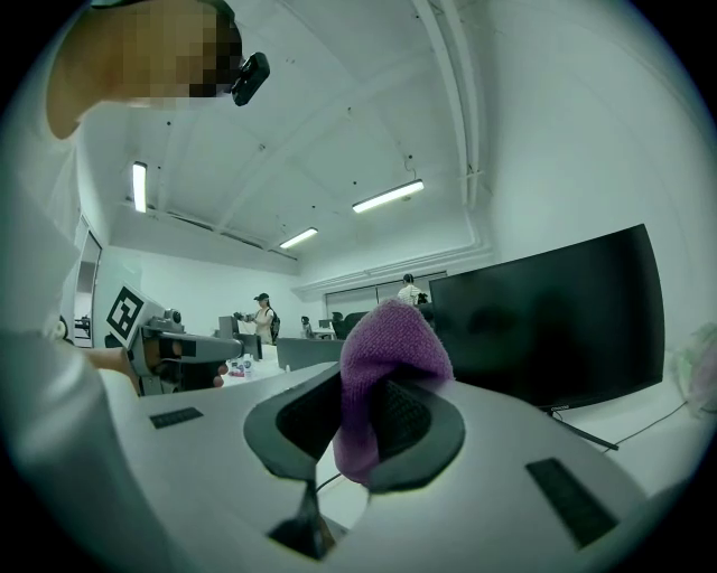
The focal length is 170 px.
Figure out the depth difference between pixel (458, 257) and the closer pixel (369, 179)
0.45 m
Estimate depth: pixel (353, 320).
1.74 m
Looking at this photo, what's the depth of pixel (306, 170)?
2.56 m
